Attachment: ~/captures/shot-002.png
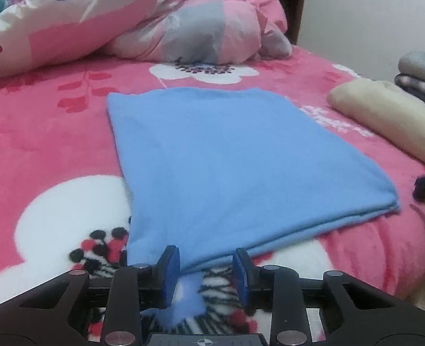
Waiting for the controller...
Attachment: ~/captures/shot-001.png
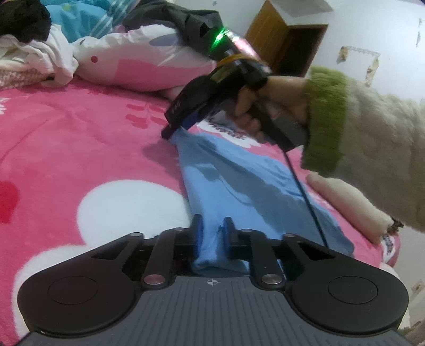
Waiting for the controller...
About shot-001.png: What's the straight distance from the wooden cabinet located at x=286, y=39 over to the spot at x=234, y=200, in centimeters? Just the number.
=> 288.2
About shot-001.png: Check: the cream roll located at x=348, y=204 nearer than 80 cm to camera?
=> Yes.
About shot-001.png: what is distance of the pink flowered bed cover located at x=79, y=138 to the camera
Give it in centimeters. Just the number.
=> 20.2
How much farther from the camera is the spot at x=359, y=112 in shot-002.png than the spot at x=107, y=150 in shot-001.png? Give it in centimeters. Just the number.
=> 20.8
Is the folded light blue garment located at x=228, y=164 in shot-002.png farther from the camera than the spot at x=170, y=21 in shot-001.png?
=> No.
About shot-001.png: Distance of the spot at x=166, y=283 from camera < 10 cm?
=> Yes.
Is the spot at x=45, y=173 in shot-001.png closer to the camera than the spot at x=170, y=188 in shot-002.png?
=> Yes.
